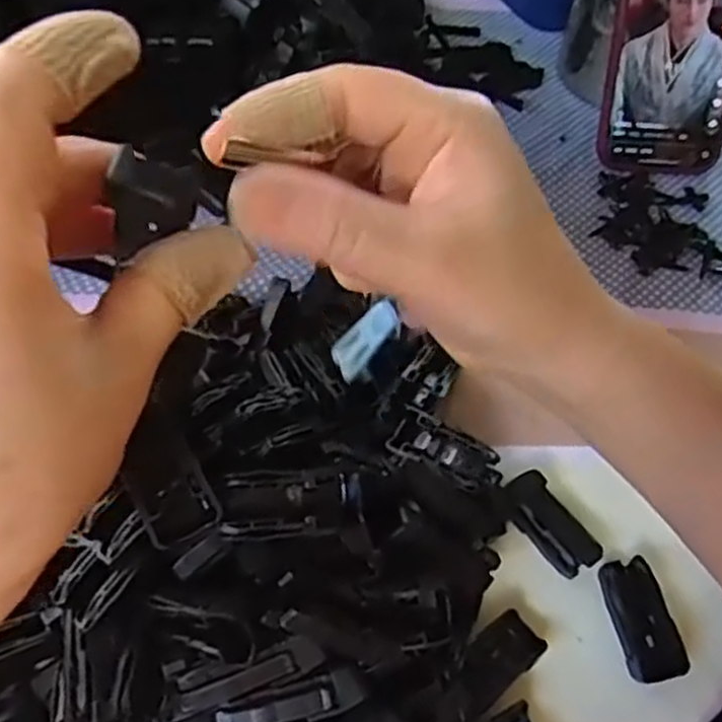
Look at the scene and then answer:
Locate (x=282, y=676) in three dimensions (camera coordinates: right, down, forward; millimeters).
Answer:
(-23, 96, 238)

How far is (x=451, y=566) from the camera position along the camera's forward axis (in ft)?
0.959

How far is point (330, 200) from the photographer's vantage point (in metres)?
0.188

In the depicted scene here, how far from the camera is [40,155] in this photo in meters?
0.163

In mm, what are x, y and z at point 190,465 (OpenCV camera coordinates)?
(-49, 30, 229)

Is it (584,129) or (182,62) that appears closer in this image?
(182,62)

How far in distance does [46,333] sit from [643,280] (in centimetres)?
33.5

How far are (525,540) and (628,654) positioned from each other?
0.191 feet

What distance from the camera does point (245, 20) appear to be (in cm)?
42.6

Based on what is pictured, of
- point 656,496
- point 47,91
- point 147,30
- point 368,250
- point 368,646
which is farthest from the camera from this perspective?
point 147,30

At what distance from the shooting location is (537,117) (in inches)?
19.74

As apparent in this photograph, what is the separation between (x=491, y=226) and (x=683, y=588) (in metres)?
0.194

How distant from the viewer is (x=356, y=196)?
0.193m

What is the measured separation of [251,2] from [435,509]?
0.960 feet

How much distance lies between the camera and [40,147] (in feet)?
0.535

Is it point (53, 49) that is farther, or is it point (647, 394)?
point (647, 394)

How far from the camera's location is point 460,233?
196 millimetres

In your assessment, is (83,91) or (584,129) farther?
(584,129)

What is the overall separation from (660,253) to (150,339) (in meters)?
0.323

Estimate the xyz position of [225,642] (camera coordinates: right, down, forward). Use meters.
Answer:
(-0.039, 0.082, 0.231)

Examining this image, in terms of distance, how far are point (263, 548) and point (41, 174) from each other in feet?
0.404

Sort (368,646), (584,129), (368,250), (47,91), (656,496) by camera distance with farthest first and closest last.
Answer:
(584,129) → (656,496) → (368,646) → (368,250) → (47,91)

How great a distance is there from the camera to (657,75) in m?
0.452
